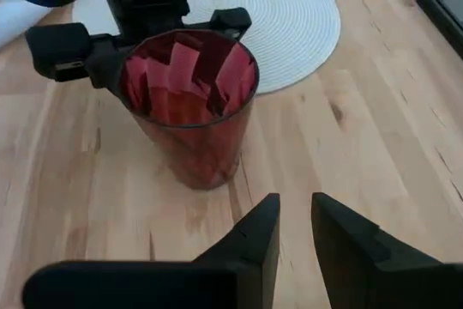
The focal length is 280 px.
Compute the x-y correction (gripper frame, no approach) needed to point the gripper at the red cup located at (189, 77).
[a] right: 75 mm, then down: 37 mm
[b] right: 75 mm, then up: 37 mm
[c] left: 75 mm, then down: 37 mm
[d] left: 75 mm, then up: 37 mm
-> d
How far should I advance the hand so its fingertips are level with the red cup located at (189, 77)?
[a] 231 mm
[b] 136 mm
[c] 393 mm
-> b
